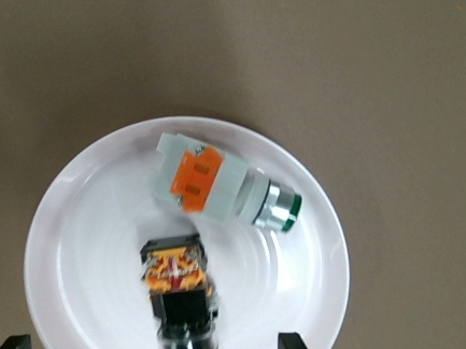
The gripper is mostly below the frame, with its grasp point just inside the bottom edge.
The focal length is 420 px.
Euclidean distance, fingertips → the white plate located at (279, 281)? 11 cm
